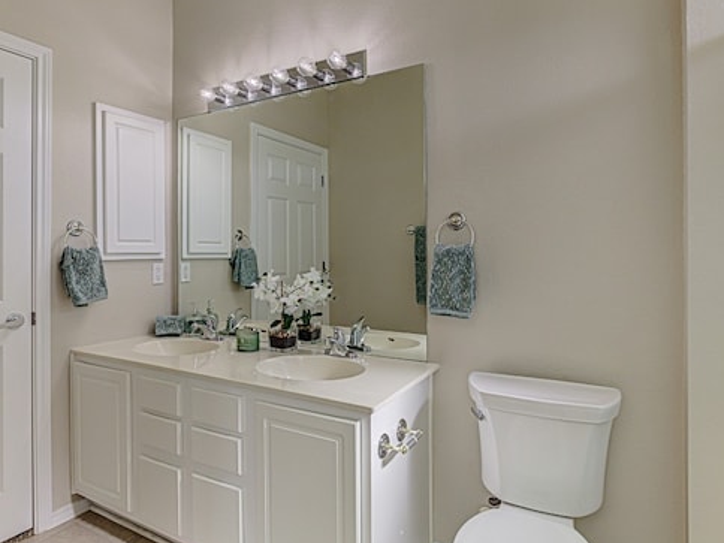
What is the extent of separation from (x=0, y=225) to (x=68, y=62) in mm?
825

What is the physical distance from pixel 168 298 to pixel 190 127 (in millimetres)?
970

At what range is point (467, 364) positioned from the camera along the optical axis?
177 cm

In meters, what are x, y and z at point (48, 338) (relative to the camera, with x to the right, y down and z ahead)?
(-1.41, 0.30, 1.98)

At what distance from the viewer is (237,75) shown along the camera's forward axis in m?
2.29

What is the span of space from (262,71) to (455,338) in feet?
5.24

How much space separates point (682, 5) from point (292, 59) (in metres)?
1.52

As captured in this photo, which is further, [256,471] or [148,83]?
[148,83]

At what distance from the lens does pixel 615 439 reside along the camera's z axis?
156cm

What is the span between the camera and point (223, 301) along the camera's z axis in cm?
235

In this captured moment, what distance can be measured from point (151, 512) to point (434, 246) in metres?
1.57

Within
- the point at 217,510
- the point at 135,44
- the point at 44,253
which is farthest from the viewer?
the point at 135,44

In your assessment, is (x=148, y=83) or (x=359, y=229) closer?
(x=359, y=229)

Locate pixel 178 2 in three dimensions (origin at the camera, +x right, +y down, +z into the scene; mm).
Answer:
(-1045, -1533, 2473)

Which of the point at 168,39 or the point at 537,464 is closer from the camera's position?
the point at 537,464

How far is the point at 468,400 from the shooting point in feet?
5.77

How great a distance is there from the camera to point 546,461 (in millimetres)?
1442

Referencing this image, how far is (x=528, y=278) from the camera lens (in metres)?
1.66

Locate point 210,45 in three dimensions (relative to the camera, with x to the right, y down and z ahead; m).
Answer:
(-0.83, -1.23, 2.37)

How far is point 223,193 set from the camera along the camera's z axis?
234 centimetres

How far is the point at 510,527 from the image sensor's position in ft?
4.43

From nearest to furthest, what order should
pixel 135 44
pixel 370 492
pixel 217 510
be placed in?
pixel 370 492 < pixel 217 510 < pixel 135 44

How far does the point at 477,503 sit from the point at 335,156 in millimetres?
1527
